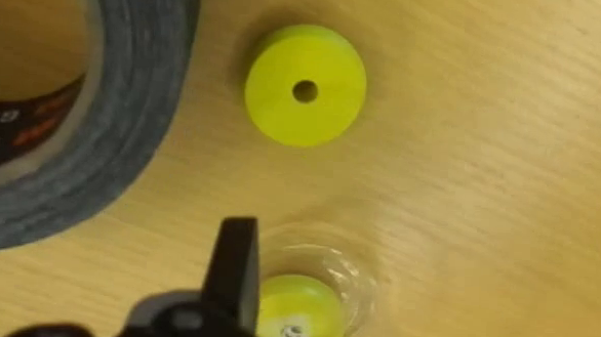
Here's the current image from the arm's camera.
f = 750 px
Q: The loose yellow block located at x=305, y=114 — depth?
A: Approximately 222 mm
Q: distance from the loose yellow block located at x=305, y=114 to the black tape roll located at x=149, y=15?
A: Approximately 67 mm
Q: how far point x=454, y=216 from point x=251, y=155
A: Approximately 73 mm
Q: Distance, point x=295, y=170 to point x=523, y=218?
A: Approximately 81 mm
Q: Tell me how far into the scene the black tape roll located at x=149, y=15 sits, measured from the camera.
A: Approximately 167 mm
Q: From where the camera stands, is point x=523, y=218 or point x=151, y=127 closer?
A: Point x=151, y=127
